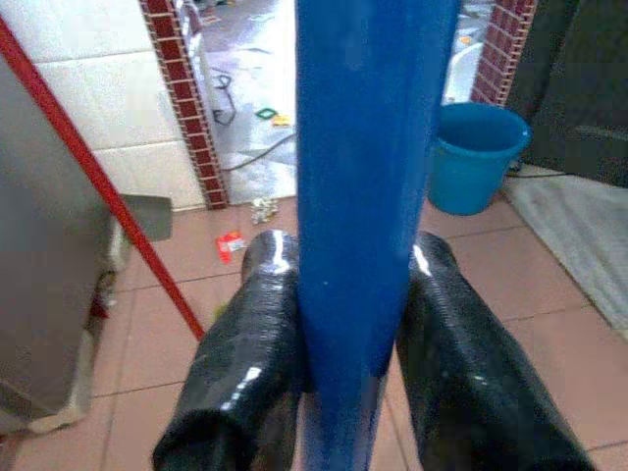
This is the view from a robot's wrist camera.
Prompt: Distance from camera to pixel column 166, row 59 minus distance to the handle seen at column 363, row 196: what is it? Answer in centimetres. Tell me briefly.
Response: Roughly 89.2 cm farther from the camera.

Prompt: How far does pixel column 113, row 314 lie from the point of view of this shot? Answer in centimetres. Tell me briefly.
Response: About 100.0 cm from the camera.

Prompt: So how far away from us is pixel column 26, row 388 in this picture? Answer in centimetres. Tell me briefly.
Response: About 70.5 cm from the camera.

Prompt: What's the depth of pixel column 574, row 221 in this frame? Answer in centimetres. Tell me briefly.
Response: Close to 115.2 cm.

Prompt: How far is pixel column 113, row 314 from the handle seen at column 363, row 196? Answer in centimetres. Tell me briefly.
Response: It comes to 109.6 cm.

